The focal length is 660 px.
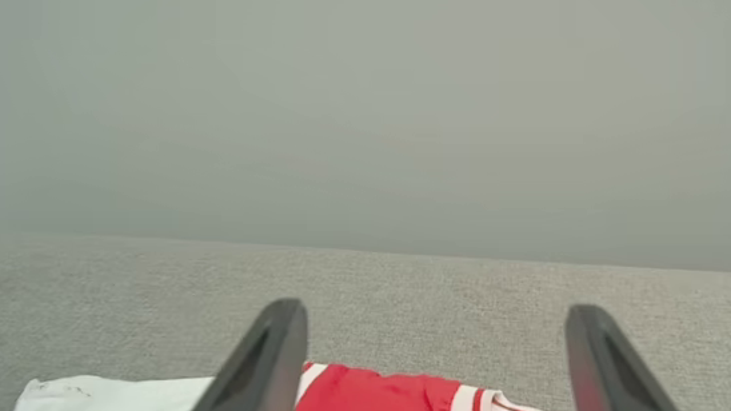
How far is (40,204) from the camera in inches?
31.77

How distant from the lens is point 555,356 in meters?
0.321

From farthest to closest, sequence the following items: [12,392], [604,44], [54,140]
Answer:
[54,140]
[604,44]
[12,392]

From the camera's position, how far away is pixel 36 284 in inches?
16.51

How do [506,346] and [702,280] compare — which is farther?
[702,280]

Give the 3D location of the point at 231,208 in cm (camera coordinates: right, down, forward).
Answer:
(-14.5, 0.5, 73.1)

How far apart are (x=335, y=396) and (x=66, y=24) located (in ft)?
1.828

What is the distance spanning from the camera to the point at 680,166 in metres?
0.574

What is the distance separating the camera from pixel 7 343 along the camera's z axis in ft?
1.172

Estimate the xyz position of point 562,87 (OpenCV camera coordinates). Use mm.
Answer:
(174, -103, 575)

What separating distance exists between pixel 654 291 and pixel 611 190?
0.745 feet

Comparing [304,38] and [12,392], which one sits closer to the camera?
[12,392]

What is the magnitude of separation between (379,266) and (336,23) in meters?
0.268

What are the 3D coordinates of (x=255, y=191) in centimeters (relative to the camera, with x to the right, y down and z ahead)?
(-11.6, -1.3, 71.4)

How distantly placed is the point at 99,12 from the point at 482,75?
0.378m

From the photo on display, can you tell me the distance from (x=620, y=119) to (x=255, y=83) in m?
0.345

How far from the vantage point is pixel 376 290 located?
0.399m

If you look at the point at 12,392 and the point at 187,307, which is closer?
the point at 12,392

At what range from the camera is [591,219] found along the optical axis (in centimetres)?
61.9

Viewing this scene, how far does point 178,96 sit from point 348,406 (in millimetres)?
486

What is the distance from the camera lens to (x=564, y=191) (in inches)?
24.22

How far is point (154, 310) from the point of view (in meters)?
0.382

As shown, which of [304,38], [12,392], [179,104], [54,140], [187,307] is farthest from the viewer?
[54,140]
